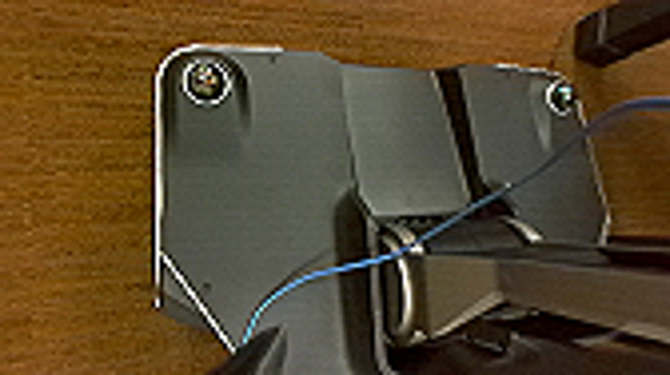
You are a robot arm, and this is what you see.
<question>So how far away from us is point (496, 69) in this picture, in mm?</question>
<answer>578 mm</answer>
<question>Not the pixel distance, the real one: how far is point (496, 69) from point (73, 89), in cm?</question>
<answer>71.4 cm</answer>
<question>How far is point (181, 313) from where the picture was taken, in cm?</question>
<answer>39.7 cm</answer>
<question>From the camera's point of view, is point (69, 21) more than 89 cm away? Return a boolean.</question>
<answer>false</answer>
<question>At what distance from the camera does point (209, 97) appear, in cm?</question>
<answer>42.5 cm</answer>
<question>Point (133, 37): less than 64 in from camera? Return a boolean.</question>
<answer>true</answer>
